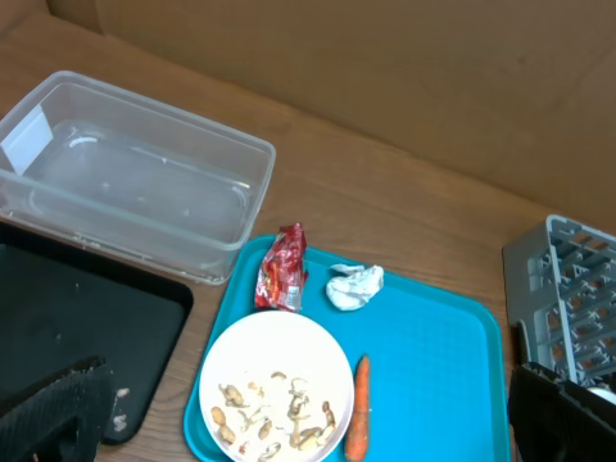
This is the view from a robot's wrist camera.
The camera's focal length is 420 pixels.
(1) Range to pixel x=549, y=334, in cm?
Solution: It's about 58.0 cm away.
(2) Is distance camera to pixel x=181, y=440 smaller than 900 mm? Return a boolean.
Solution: True
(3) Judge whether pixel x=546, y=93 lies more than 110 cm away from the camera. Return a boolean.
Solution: False
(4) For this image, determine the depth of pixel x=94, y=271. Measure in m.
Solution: Pixel x=94, y=271 sits about 0.521 m away.
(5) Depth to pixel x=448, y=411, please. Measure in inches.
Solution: Estimated at 21.8 in.
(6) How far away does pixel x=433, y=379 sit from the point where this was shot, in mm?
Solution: Somewhere near 573 mm.
